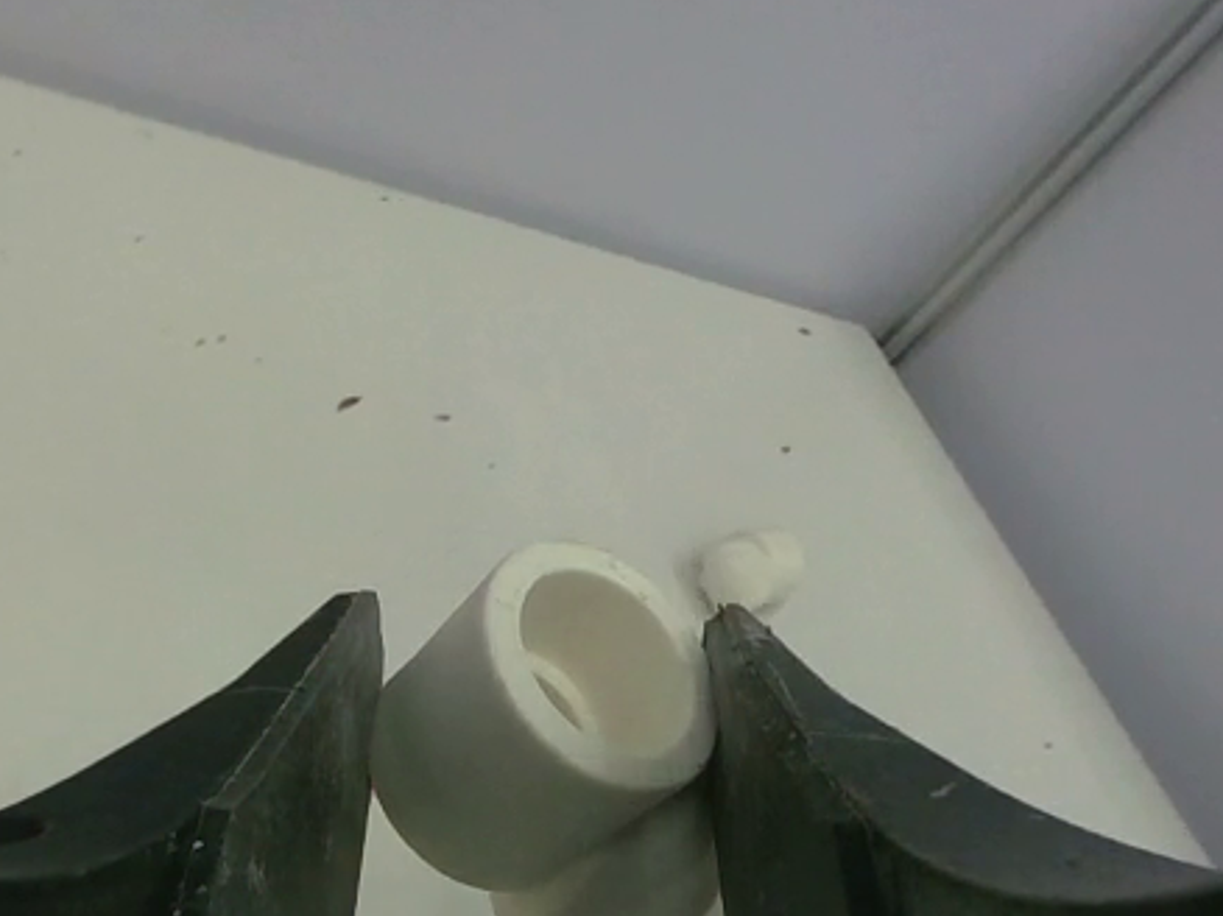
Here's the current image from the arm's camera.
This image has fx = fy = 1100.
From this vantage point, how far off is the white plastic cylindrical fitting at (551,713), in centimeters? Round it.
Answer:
Roughly 12cm
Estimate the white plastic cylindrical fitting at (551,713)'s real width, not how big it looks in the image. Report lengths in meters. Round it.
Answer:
Roughly 0.03m
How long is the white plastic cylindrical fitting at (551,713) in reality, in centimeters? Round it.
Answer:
Roughly 4cm
